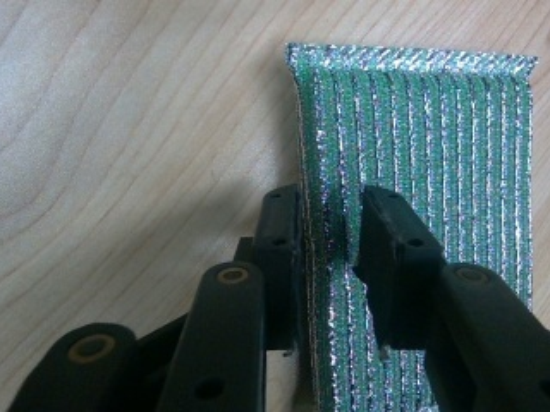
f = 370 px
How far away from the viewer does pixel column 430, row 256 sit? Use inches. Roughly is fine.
3 in

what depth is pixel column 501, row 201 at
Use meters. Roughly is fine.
0.12 m

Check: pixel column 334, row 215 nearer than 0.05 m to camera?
Nope

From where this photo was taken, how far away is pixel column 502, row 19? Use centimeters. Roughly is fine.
14 cm

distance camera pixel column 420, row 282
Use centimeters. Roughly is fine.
7 cm

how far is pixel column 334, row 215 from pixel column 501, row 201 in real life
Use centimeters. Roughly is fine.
6 cm

